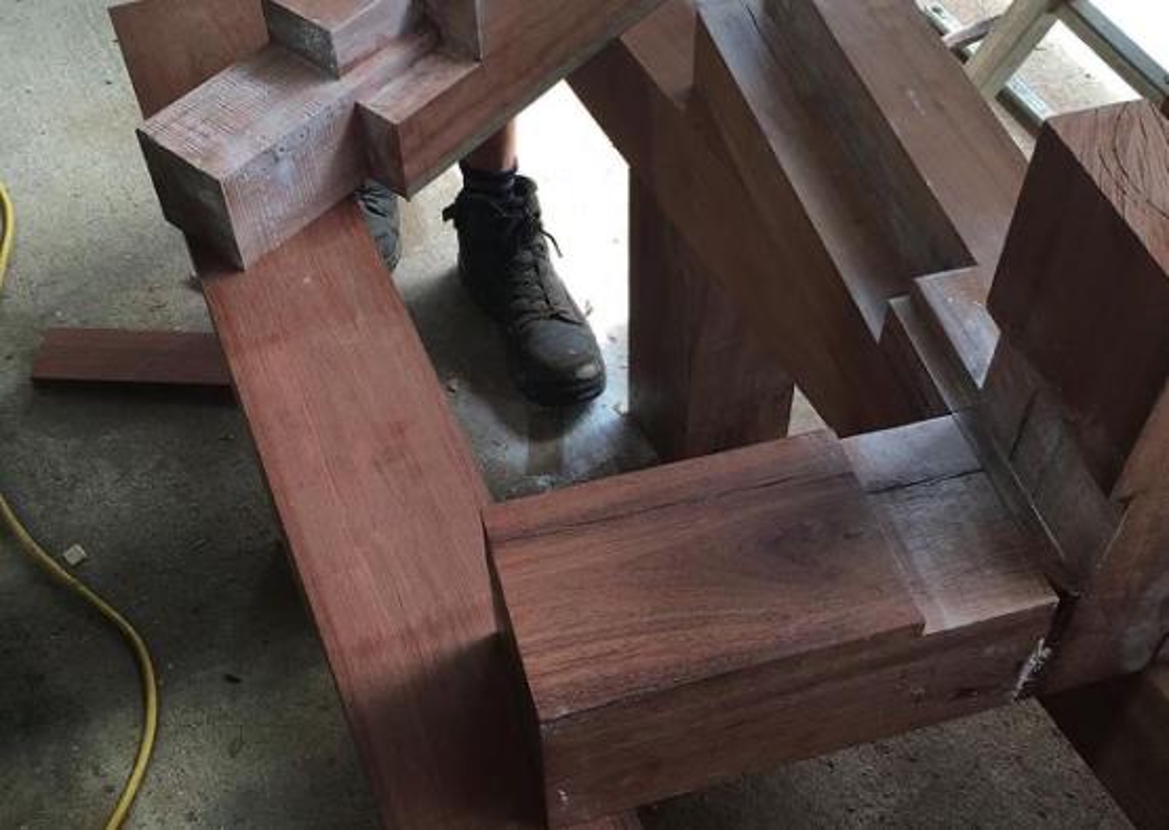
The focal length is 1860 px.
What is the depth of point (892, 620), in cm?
132.8
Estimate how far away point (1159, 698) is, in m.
1.41
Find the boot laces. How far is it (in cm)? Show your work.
Location: (521, 255)
Endpoints: (489, 194), (550, 319)
Size in pixels = √((550 - 489)² + (319 - 194)²) = 139 px
Physical size ≈ 17.8 cm
Depth = focal length · physical size / size in pixels = 1860 · 17.8 / 139 = 238.2 cm
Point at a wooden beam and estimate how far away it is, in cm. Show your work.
Location: (694, 350)
Endpoints: (630, 178), (734, 447)
Size in pixels = √((734 - 630)² + (447 - 178)²) = 288 px
Physical size ≈ 32.6 cm
Depth = focal length · physical size / size in pixels = 1860 · 32.6 / 288 = 210.5 cm
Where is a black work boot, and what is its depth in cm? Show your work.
Location: (525, 293)
Endpoints: (474, 188), (576, 403)
Size in pixels = √((576 - 474)² + (403 - 188)²) = 238 px
Physical size ≈ 30.3 cm
Depth = focal length · physical size / size in pixels = 1860 · 30.3 / 238 = 236.8 cm
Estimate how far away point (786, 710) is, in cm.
135.9
